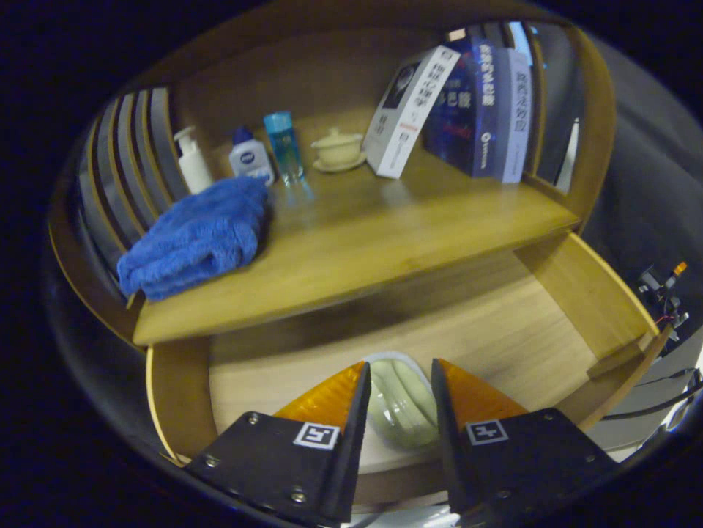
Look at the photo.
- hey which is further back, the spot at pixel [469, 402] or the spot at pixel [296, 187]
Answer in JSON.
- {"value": "spot at pixel [296, 187]"}
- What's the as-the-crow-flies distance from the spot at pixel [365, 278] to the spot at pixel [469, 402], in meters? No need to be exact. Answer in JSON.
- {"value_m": 0.12}
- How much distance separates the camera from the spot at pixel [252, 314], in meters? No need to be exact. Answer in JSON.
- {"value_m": 0.17}
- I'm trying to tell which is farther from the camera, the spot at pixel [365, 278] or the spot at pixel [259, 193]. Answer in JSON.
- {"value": "spot at pixel [259, 193]"}
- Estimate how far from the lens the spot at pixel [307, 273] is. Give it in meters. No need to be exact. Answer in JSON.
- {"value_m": 0.19}
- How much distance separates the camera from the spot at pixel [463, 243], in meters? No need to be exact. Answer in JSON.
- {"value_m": 0.19}
